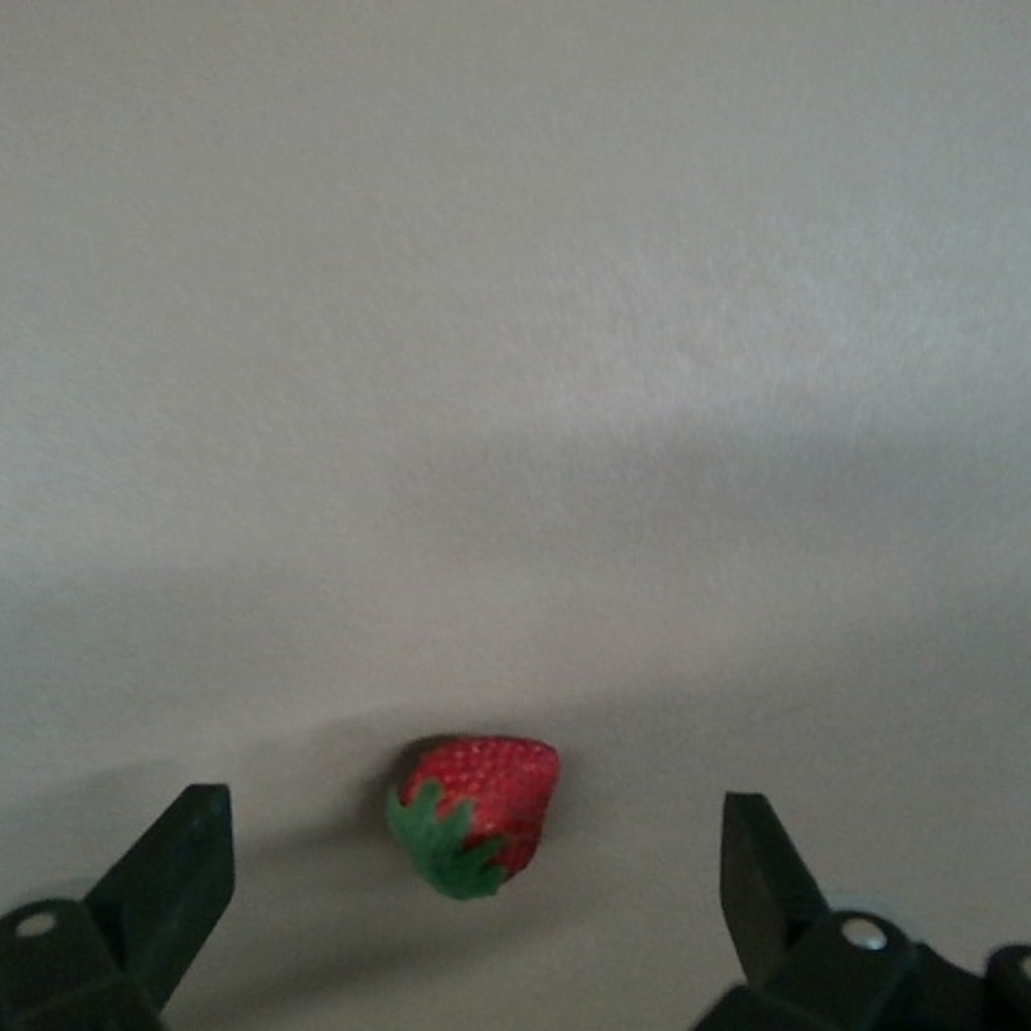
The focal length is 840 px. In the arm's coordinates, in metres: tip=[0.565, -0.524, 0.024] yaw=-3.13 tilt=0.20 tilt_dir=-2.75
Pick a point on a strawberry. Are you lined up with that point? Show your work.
Strawberry: pixel (475, 812)
Spot straight below the gripper: (476, 832)
Error right in the picture ~ 0.001 m
Error up in the picture ~ 0.004 m
Picture right, in the arm's axes = (cos(yaw), sin(yaw)) = (cos(-3.13), sin(-3.13)) = (-1.000, -0.012)
Picture up, in the arm's axes = (-sin(yaw), cos(yaw)) = (0.012, -1.000)
Move = error right * picture right + error up * picture up = 0.001 * (-1.000, -0.012) + 0.004 * (0.012, -1.000) = (-0.001, -0.004) m
Goal = tip + move = (0.565, -0.524) + (-0.001, -0.004) = (0.564, -0.528) m
Length of the move = sqrt((-0.001)**2 + (-0.004)**2) = 0.004 m
Lined up (within 0.02 m)? 0.004 < 0.02, so yes
